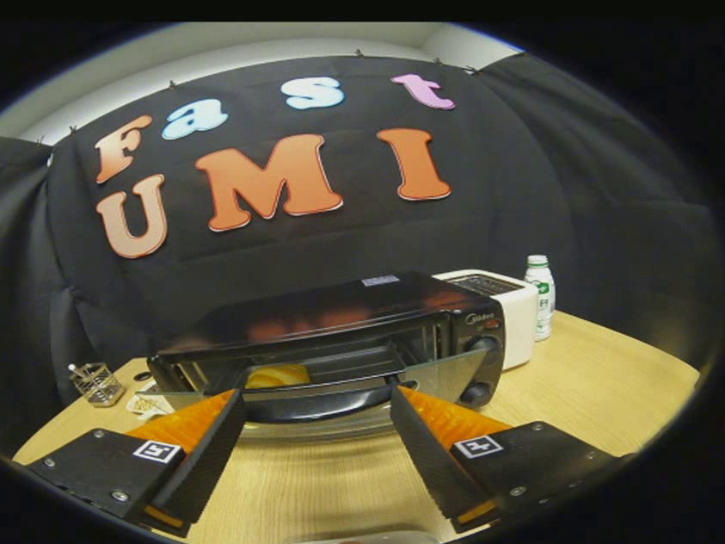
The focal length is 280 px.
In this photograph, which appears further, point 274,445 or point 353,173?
point 353,173

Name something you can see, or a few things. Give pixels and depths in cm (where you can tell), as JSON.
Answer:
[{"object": "white appliance", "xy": [506, 307]}, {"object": "dark handle bar", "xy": [318, 404]}, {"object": "black toaster oven", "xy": [344, 337], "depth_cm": 24.0}, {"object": "light wood-grain counter", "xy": [568, 380]}, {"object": "green label", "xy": [540, 296]}, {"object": "food", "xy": [277, 375]}]

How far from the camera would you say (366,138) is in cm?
72.4

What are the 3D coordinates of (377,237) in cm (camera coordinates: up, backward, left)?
(11.1, -77.5, -4.5)

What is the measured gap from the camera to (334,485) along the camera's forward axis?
0.22m

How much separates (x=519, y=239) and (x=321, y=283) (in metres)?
0.68

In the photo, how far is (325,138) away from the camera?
0.70 metres

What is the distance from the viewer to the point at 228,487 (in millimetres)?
200

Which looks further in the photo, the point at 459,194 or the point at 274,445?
the point at 459,194

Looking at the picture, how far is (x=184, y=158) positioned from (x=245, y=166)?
20.5cm

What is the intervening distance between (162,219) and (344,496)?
2.857 feet

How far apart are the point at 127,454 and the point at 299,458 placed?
0.29 m

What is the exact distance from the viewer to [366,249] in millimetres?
776

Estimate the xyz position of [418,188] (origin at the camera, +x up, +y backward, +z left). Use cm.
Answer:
(27.7, -77.7, -16.9)

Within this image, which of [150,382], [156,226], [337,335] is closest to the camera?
[337,335]

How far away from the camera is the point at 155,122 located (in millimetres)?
598

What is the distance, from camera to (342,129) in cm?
70.8

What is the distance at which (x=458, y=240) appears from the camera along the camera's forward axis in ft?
2.69
